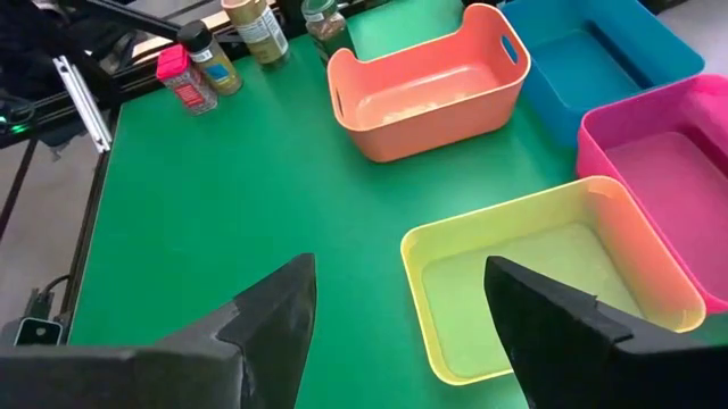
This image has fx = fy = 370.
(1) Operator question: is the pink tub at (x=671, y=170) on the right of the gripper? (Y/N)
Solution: Y.
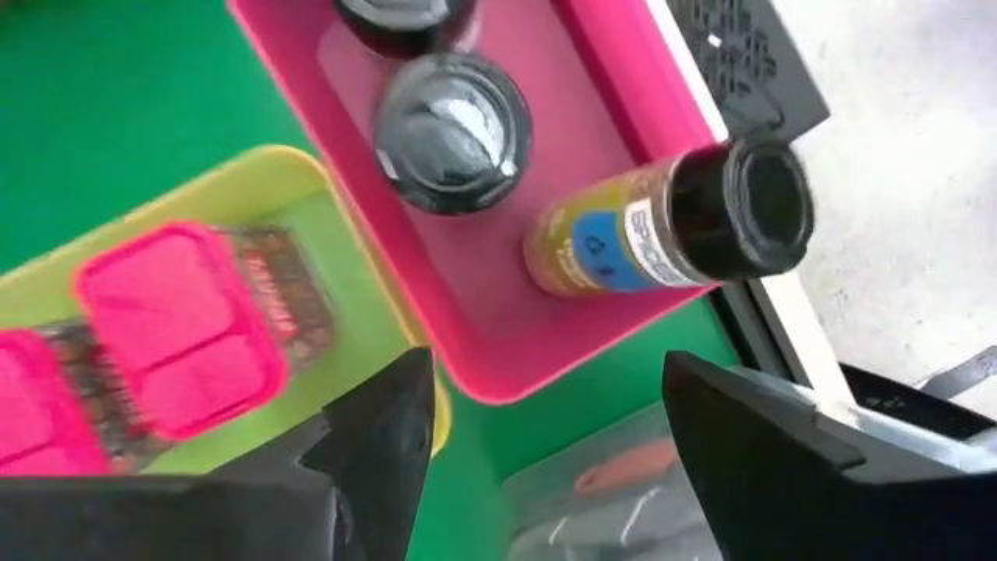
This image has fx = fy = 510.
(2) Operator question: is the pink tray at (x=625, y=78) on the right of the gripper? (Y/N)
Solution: Y.
